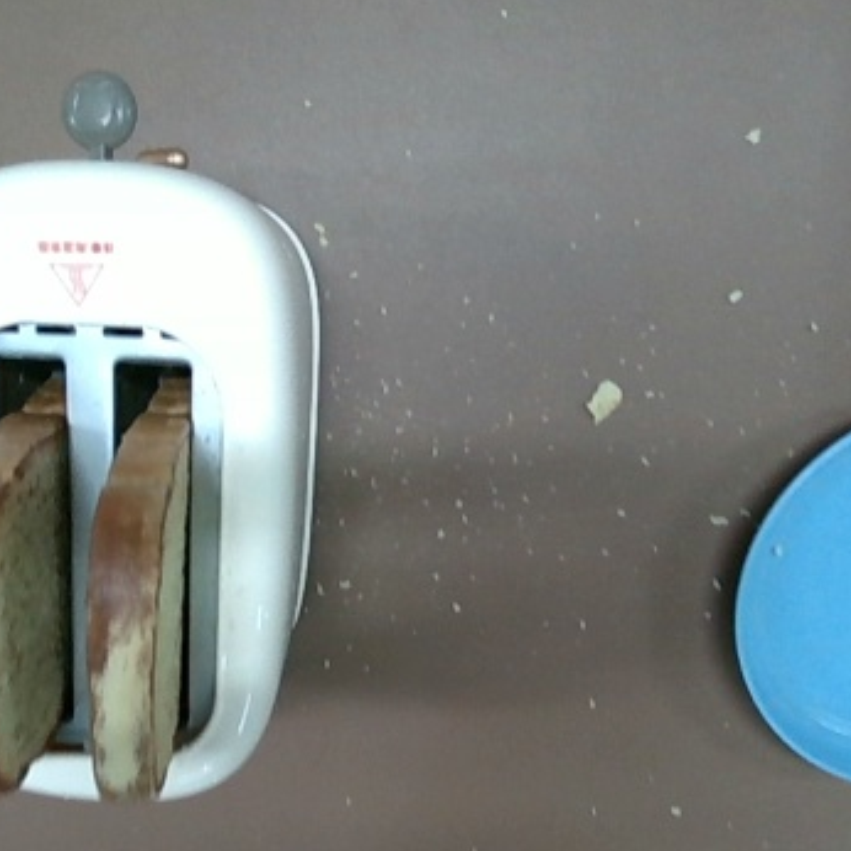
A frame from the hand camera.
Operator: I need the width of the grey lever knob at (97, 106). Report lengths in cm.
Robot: 2.4 cm
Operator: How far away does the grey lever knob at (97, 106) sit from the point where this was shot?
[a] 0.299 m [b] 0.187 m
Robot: a
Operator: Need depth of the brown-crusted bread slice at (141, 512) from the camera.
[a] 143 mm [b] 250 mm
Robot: b
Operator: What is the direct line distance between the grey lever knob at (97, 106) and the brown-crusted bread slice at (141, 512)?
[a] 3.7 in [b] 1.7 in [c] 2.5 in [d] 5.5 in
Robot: d
